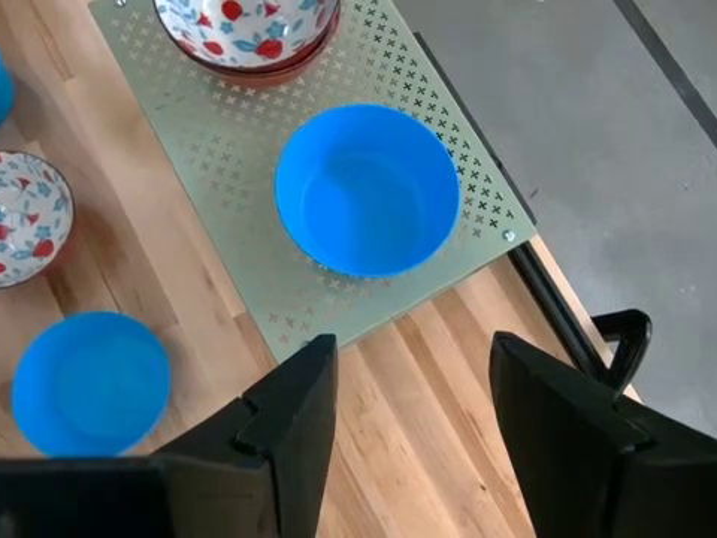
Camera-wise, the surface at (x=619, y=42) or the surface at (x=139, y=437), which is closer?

The surface at (x=139, y=437).

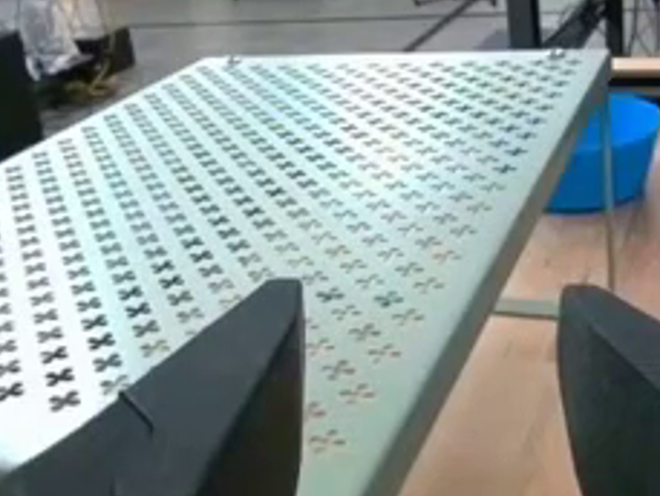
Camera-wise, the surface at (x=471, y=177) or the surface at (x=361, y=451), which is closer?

The surface at (x=361, y=451).

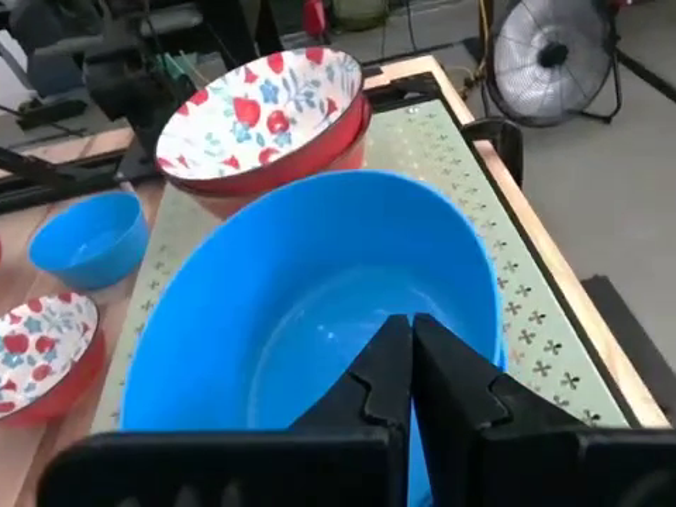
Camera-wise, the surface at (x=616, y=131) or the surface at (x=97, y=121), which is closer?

The surface at (x=616, y=131).

